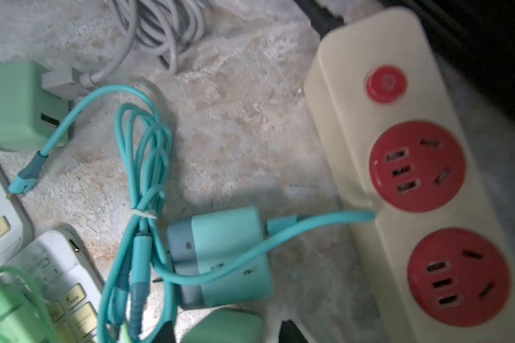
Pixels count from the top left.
Operator: To put a marker next to the beige power strip on the side nearest the green charger block located at (13, 113), should it go on the left or right of the beige power strip in the photo?
Robot: left
Operator: If crop_x is updated from the green charger block located at (13, 113)'s center x to the beige power strip's center x, does the crop move toward the left or right?
Robot: right
